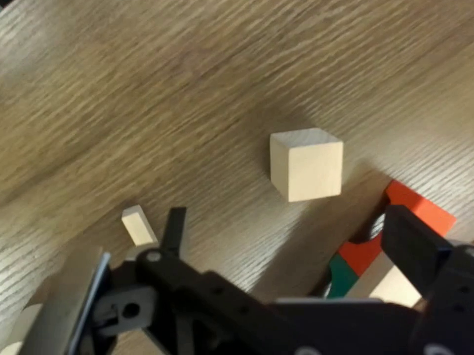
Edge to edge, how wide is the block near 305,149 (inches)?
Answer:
~1.5 inches
